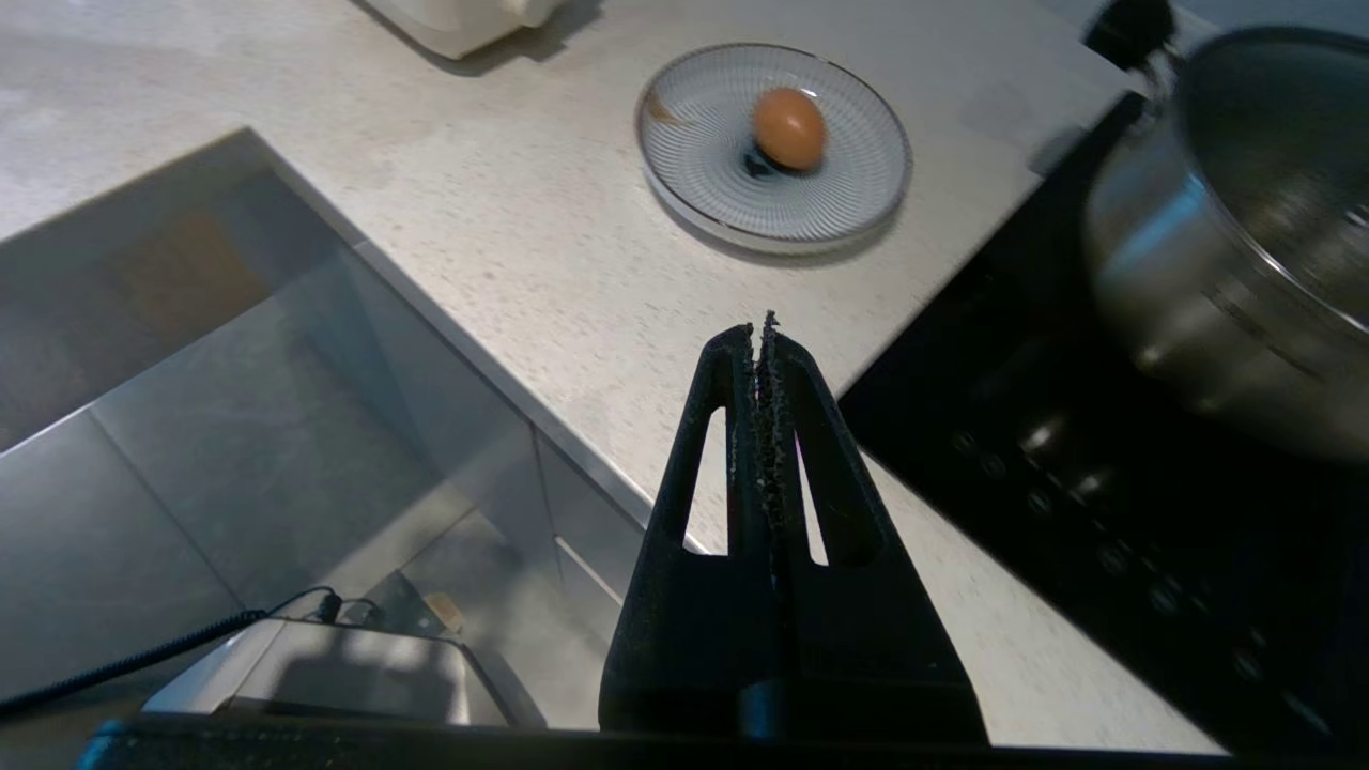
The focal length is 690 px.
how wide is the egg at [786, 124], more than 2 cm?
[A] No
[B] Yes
[B]
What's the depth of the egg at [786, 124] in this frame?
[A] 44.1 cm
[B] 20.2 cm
[A]
